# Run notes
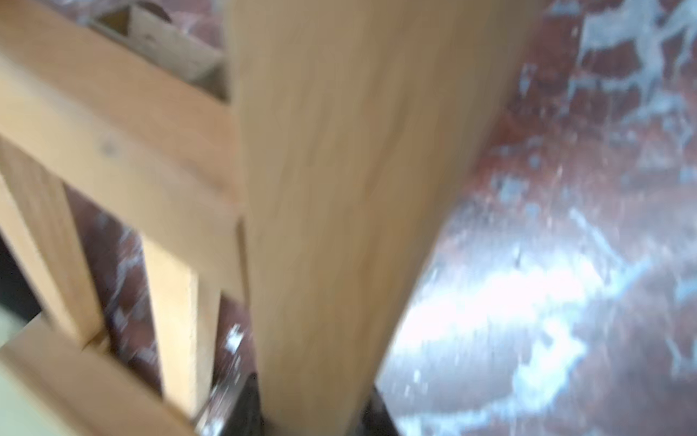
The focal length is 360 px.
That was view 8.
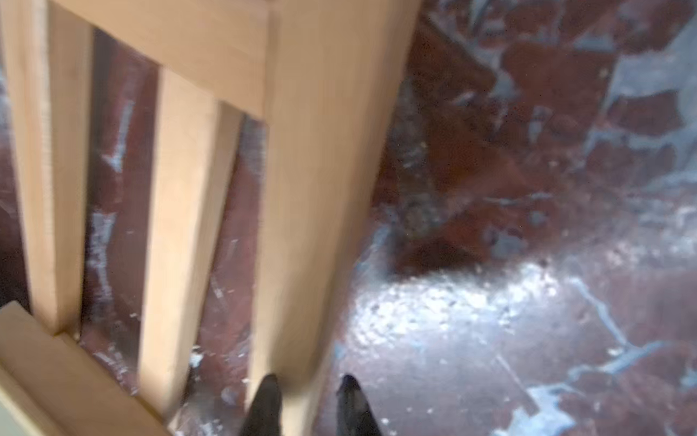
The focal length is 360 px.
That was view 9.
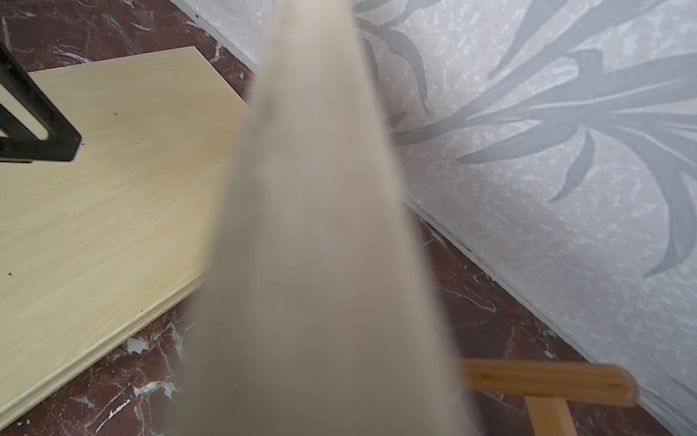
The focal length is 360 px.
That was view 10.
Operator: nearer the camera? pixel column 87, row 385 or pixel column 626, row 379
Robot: pixel column 626, row 379
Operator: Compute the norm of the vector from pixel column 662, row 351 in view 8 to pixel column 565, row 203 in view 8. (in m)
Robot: 0.048
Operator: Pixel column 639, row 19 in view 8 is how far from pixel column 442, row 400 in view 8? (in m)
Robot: 0.129
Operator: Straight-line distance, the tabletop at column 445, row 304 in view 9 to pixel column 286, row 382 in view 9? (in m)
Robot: 0.048
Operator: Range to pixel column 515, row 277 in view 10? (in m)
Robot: 0.576
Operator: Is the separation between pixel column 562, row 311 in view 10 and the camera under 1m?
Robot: yep
